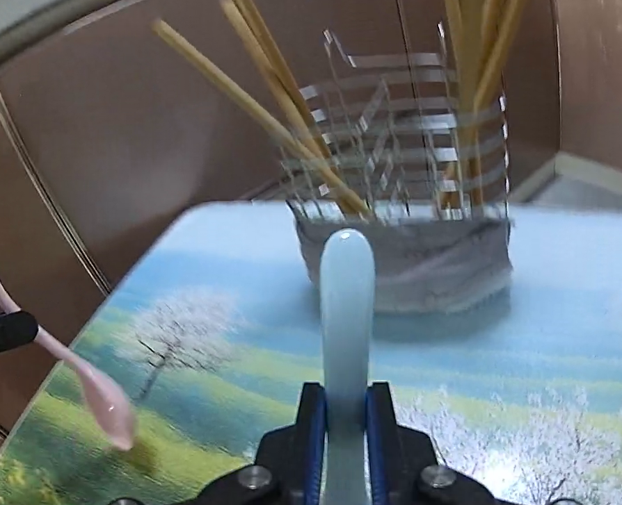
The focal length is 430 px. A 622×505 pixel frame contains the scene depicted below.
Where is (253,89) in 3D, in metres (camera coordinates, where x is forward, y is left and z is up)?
(0.508, 0.074, 0.206)

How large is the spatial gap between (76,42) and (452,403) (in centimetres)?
47.3

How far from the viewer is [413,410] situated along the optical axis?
22.7 cm

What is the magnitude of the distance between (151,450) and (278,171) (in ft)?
1.34

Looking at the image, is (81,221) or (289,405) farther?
(81,221)

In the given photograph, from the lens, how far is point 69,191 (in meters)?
0.42

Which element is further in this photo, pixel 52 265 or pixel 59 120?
pixel 52 265

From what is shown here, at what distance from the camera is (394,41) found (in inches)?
23.65

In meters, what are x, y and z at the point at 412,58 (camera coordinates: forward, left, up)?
(0.634, -0.159, 0.321)

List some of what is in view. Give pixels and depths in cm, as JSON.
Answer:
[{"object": "blue spoon", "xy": [346, 300], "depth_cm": 10.7}, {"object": "holder", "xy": [422, 265], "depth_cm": 24.3}]

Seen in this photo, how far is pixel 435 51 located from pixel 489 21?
539mm

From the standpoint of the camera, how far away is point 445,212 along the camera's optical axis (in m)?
0.23

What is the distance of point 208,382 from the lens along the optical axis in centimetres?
28.6

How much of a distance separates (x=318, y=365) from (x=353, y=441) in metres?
0.16

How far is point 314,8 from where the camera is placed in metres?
0.51

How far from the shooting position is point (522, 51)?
2.660ft

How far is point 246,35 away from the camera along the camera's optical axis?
24.7cm

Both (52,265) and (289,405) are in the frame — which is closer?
(289,405)
